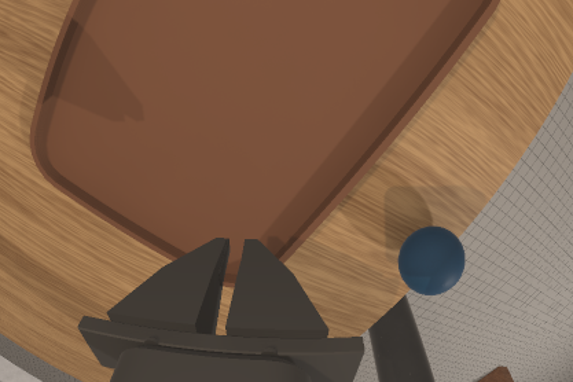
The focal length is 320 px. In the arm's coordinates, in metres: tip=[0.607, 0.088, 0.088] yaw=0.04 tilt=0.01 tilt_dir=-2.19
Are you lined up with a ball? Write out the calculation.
Ball: pixel (432, 260)
Going straight down, the gripper lands at: (247, 196)
Gap right in the image ≈ 0.102 m
Gap up in the image ≈ -0.019 m
Image right, in the arm's axes = (cos(yaw), sin(yaw)) = (cos(0.04), sin(0.04)) = (0.999, 0.040)
Image up, in the arm's axes = (-sin(yaw), cos(yaw)) = (-0.040, 0.999)
Move = gap right × image right + gap up × image up = 0.102 × (0.999, 0.040) + (-0.019) × (-0.040, 0.999) = (0.103, -0.015) m
Goal = tip + move = (0.607, 0.088) + (0.103, -0.015) = (0.710, 0.073) m
Distance to move = √(0.103² + (-0.015)²) = 0.104 m
Lined up (within 0.02 m)? 0.104 ≥ 0.02, so no
